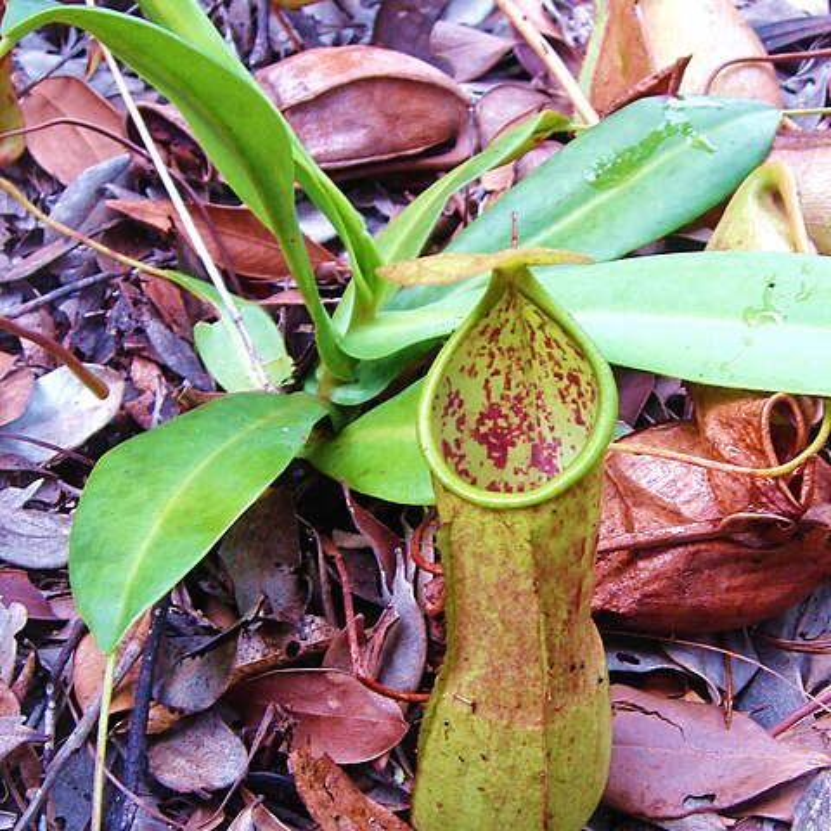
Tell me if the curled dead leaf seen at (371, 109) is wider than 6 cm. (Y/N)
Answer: N.
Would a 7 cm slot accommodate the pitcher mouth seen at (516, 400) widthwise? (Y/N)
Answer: Y.
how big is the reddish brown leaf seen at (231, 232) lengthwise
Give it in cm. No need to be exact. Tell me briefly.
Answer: Approximately 5 cm.
